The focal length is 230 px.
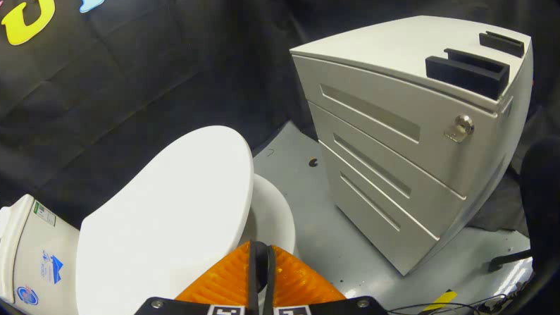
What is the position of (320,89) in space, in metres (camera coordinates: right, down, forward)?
(0.072, -0.136, 0.384)

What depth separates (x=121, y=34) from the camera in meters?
0.618

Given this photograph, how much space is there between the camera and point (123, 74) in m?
0.694

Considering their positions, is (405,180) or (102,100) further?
(102,100)

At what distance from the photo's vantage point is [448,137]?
0.174m

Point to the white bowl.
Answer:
[274,217]

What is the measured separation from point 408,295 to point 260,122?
3.455 ft

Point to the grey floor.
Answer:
(331,237)

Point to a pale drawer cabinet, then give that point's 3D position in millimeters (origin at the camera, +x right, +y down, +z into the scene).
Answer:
[408, 153], at (157, -3, 250)

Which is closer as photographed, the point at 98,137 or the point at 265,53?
the point at 98,137

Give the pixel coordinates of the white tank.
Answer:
(27, 256)

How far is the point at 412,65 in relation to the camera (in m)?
0.188

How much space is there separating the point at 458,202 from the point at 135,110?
101.2 centimetres

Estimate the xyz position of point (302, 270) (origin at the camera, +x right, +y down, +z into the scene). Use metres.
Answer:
(0.013, 0.068, 0.107)

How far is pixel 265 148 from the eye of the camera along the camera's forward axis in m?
1.138

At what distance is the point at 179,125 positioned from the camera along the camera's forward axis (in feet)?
3.014

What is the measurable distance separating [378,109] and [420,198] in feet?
0.477

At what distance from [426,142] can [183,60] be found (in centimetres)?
93.3

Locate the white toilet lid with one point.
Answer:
[164, 231]

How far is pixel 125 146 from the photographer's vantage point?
0.806m

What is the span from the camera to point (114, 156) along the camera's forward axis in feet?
2.598

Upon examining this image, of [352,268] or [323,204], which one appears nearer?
[352,268]
